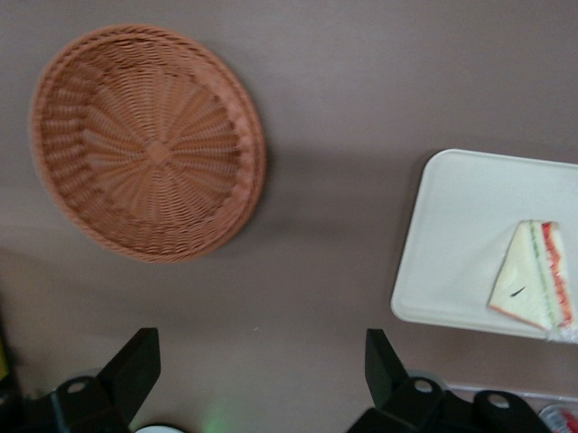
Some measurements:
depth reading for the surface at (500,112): 0.441 meters
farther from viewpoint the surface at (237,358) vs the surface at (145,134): the surface at (237,358)
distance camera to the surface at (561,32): 0.409 meters
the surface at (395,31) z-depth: 0.419 meters
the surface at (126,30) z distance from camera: 0.390 meters
